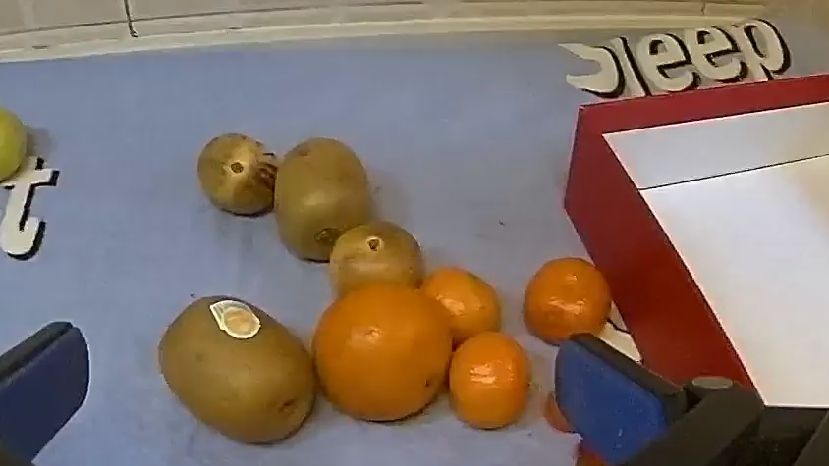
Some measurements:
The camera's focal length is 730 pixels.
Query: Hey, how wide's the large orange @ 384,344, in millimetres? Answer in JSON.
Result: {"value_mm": 54}
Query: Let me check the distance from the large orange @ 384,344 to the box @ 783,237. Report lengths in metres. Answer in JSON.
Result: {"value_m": 0.253}
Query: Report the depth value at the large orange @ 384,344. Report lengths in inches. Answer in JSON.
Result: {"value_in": 10.7}
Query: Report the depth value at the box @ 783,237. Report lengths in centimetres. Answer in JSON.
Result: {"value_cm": 35.7}
